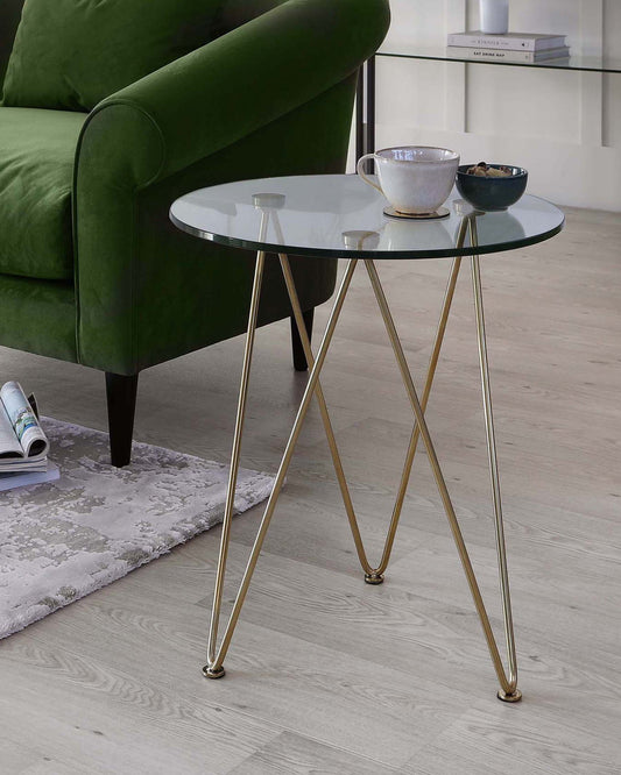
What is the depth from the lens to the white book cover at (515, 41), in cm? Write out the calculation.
Edges: (447, 38), (567, 45)
True span across the line of sight: about 27.4 cm
Span in pixels = sqrt((567 - 447)^2 + (45 - 38)^2) = 120 px
Focal length: about 2290 px
Distance from the camera = focal length * true span / span in pixels = 2290 * 27.4 / 120 = 522.9 cm
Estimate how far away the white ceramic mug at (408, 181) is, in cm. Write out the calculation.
Edges: (356, 173), (457, 173)
True span across the line of sight: about 11.7 cm
Span in pixels = 457 - 356 = 101 px
Distance from the camera = focal length * true span / span in pixels = 2290 * 11.7 / 101 = 265.3 cm
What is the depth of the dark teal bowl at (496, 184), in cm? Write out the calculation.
Edges: (455, 184), (527, 184)
True span across the line of sight: about 8.5 cm
Span in pixels = 527 - 455 = 72 px
Distance from the camera = focal length * true span / span in pixels = 2290 * 8.5 / 72 = 270.3 cm
